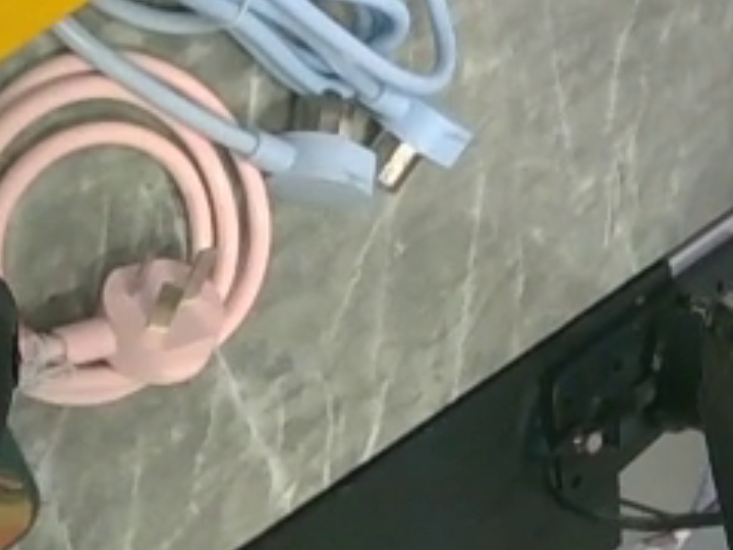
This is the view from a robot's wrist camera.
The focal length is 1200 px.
If the camera were level and pointing due south, would the pink plug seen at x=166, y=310 be toward the west or east?
A: east
B: west
A
Sorting detections by x descending, would the pink plug come before or after an object sitting exactly at the image centre?
A: before
B: after
B
